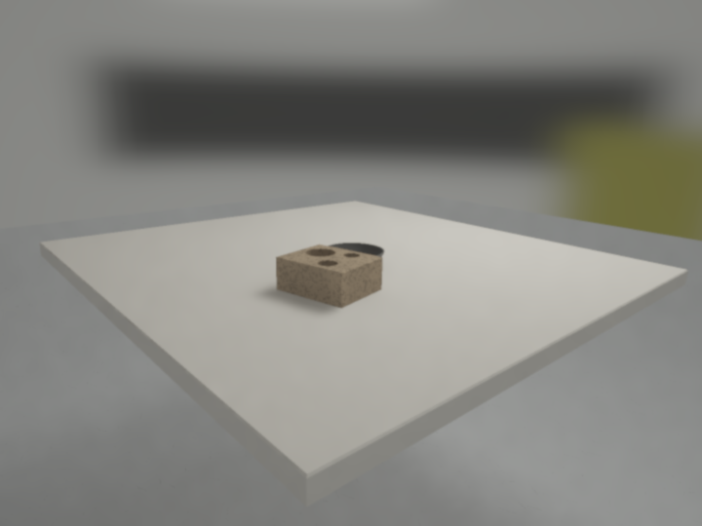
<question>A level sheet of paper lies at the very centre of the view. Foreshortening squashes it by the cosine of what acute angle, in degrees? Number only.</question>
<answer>74</answer>
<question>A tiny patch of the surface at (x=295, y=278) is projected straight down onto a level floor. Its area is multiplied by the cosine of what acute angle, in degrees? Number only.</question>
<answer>90</answer>
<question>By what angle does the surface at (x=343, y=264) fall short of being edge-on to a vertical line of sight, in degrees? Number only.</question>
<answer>90</answer>
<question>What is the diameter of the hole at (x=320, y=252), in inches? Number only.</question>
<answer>1.9</answer>
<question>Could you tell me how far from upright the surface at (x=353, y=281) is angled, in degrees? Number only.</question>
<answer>0</answer>
